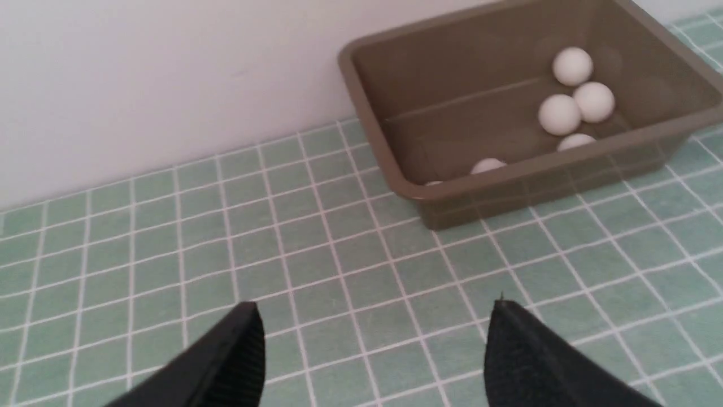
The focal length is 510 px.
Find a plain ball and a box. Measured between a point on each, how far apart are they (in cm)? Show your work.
Plain ball: pixel (558, 116), depth: about 51.1 cm
Box: pixel (450, 81), depth: about 56.4 cm
Offset in the image plane: about 11.0 cm
Depth offset = 56.4 - 51.1 = 5.3 cm
Straight-line distance = sqrt(offset in the image plane^2 + depth offset^2) = sqrt(11.0^2 + 5.3^2) = 12.2 cm
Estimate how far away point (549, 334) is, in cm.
9.8
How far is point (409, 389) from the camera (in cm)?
38.7
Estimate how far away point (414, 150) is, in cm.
54.4
